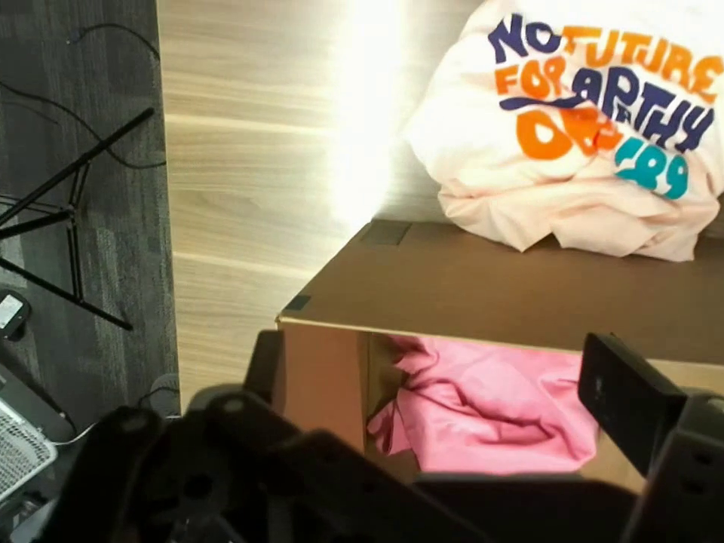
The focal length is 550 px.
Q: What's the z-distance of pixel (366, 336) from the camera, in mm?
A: 623 millimeters
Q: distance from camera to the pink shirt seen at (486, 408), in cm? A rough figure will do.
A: 62 centimeters
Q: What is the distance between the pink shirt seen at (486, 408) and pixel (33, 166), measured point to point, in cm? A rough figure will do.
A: 157 centimeters
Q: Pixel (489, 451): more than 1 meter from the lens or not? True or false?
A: false
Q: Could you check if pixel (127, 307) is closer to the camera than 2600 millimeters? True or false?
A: true
